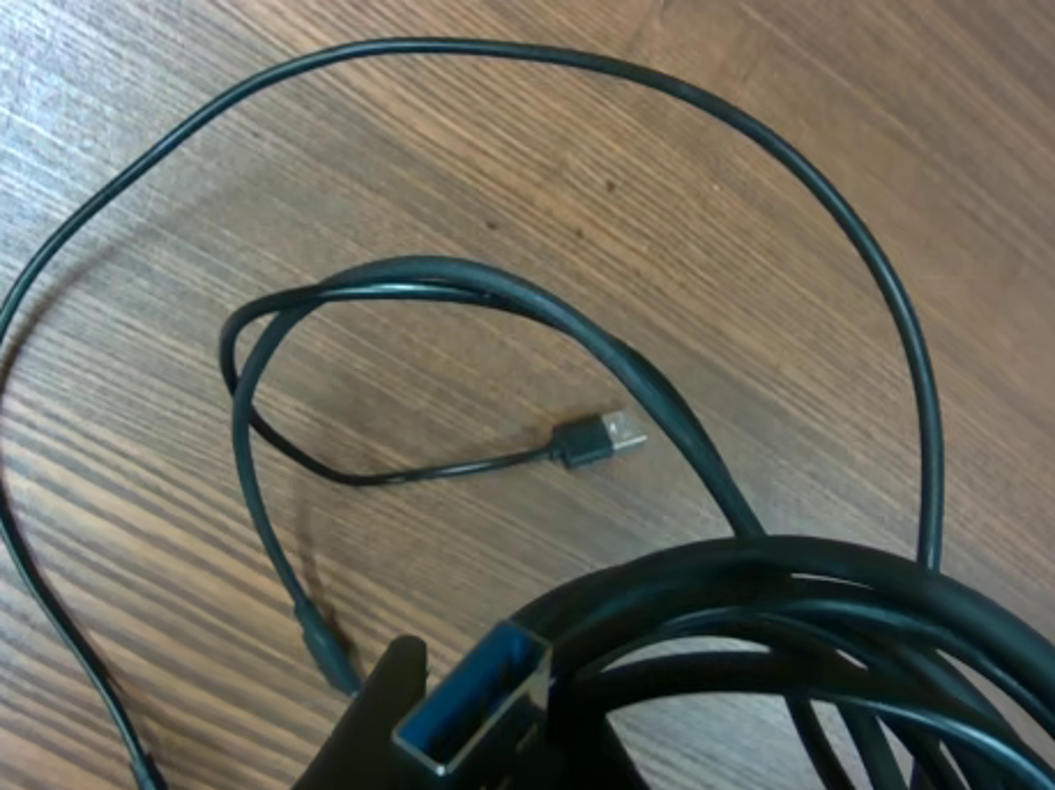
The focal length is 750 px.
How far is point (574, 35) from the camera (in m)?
0.235
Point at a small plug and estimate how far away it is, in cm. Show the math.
Location: (600, 436)
Opposite edges: (553, 452), (636, 424)
Size in the image = sqrt((636 - 553)^2 + (452 - 424)^2) = 88 px
Real size: about 3.0 cm
Distance from the camera = focal length * real size / size in the image = 750 * 3.0 / 88 = 25.6 cm
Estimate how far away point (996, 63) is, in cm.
27.1
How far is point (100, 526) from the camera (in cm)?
21.5
